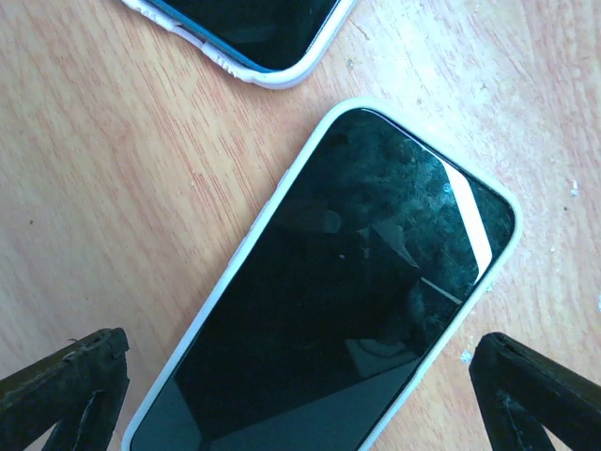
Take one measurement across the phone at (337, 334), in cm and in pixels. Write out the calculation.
True size ≈ 8.0 cm
Edge pixels: (230, 261), (414, 387)
Size in pixels = √((414 − 230)² + (387 − 261)²) = 223 px
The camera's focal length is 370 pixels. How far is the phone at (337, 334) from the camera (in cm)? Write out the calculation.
Depth = focal length × true size / size in pixels = 370 × 8.0 / 223 = 13.3 cm
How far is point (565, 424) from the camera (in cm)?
6.2
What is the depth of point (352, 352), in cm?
12.8
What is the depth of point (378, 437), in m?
0.142
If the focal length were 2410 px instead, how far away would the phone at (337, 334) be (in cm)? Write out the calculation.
Depth = focal length × true size / size in pixels = 2410 × 8.0 / 223 = 86.5 cm
